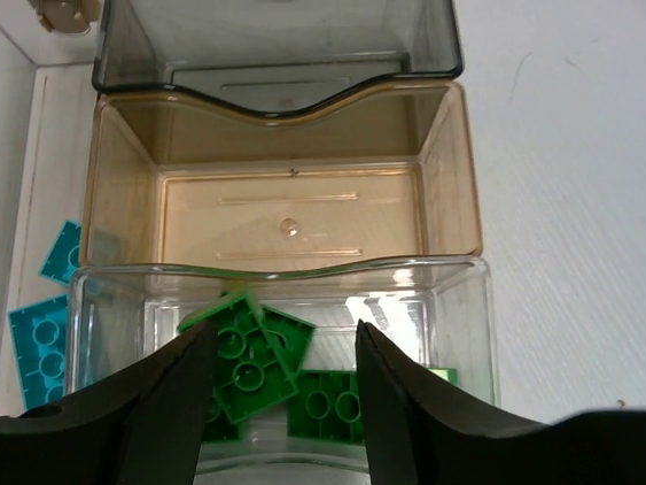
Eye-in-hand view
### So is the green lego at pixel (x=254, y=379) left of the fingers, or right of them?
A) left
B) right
A

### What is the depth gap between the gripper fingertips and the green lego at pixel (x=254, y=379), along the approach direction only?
0.006 meters

